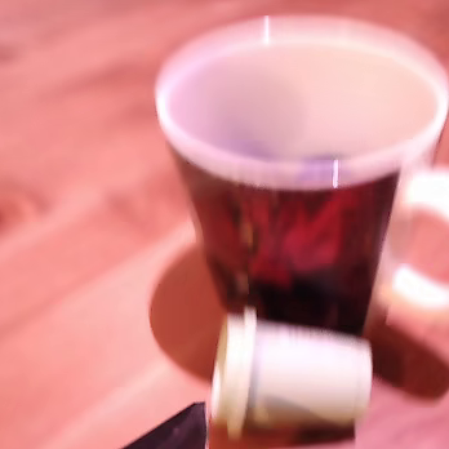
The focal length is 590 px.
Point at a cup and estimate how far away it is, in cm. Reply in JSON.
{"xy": [302, 123], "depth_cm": 22.5}
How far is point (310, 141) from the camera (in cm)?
23.0
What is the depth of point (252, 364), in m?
0.163
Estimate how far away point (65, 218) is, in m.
0.258
